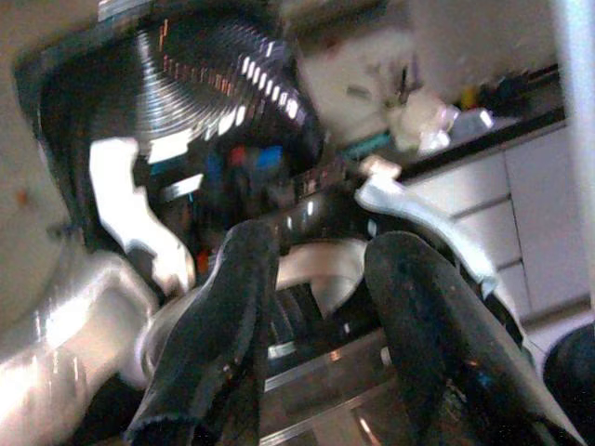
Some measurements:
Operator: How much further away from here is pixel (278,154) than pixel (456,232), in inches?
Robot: 8.8
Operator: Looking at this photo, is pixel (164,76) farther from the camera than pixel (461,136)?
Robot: no
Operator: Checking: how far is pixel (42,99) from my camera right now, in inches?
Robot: 23.5
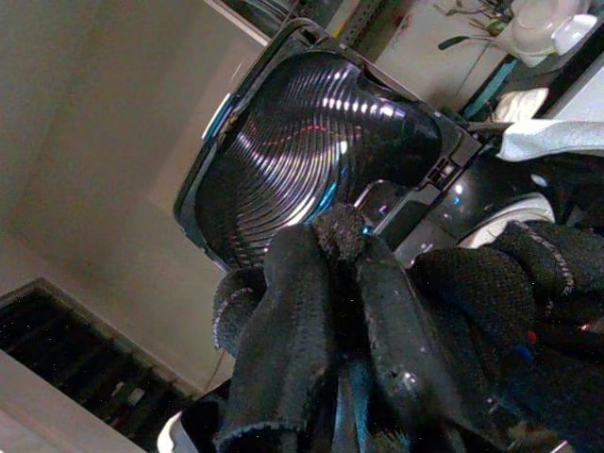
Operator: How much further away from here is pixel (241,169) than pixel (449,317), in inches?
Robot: 24.0
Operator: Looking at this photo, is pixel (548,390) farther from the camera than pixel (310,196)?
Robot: no
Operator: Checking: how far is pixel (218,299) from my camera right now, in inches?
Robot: 4.5
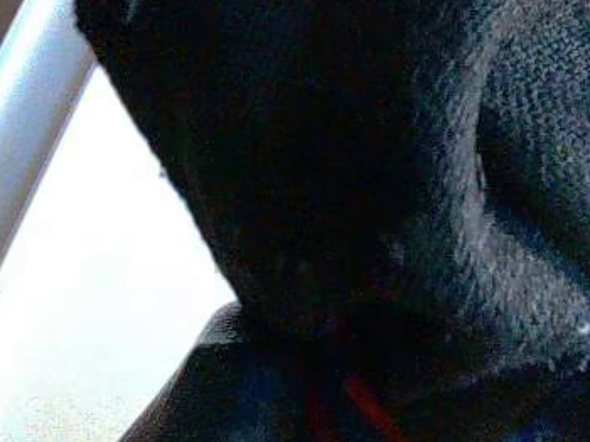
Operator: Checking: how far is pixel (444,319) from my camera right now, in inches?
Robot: 2.4
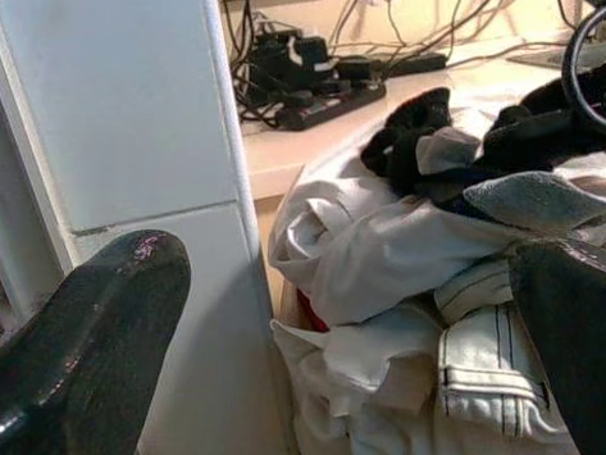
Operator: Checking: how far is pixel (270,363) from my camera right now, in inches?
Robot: 16.5
